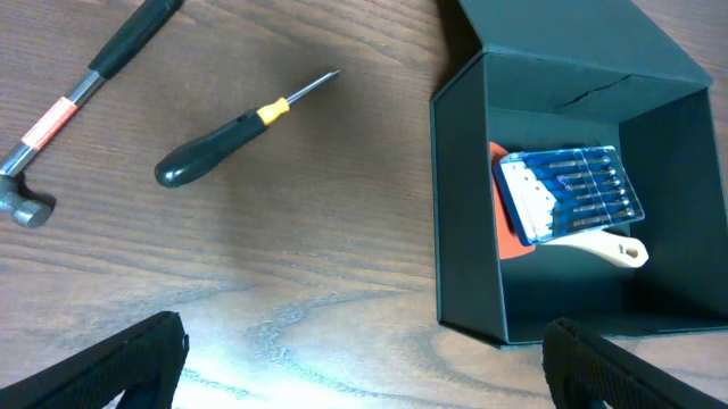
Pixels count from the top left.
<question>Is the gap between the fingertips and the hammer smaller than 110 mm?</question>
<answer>No.</answer>
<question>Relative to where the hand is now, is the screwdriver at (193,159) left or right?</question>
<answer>Left.</answer>
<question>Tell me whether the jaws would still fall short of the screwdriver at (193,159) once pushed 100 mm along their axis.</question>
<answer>Yes.</answer>
